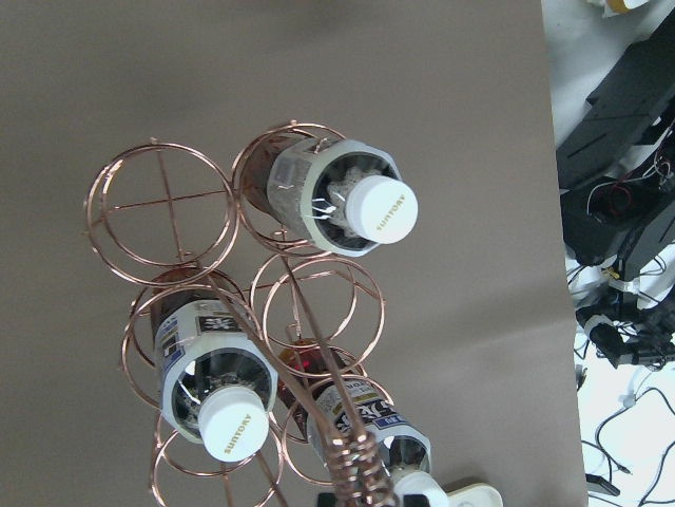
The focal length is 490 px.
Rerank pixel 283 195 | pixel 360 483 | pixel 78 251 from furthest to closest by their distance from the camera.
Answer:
pixel 78 251 → pixel 283 195 → pixel 360 483

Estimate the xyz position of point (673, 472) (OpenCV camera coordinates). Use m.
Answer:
(0.603, 0.389, 0.875)

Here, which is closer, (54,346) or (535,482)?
(54,346)

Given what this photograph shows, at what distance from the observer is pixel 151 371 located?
55.9cm

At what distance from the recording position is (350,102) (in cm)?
54.2

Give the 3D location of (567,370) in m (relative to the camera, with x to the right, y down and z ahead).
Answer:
(0.309, 0.153, 0.660)

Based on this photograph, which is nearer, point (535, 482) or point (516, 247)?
point (516, 247)

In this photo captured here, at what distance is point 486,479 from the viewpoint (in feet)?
2.214

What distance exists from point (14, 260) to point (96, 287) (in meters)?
0.085

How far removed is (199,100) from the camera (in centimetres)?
51.4

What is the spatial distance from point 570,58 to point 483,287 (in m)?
0.349

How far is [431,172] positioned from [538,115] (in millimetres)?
146

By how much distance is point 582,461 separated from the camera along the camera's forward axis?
69.6 centimetres

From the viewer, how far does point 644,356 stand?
669 mm

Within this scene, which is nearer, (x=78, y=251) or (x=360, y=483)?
(x=360, y=483)

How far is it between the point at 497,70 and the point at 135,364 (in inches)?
20.92

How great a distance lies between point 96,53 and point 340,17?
251 mm

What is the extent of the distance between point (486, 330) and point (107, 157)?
486mm

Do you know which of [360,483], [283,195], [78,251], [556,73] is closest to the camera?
[360,483]

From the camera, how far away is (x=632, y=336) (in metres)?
0.709

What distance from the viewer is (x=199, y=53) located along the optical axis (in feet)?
1.656

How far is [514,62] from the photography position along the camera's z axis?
564 mm

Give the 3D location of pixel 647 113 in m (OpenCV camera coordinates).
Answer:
(0.353, -0.163, 0.557)
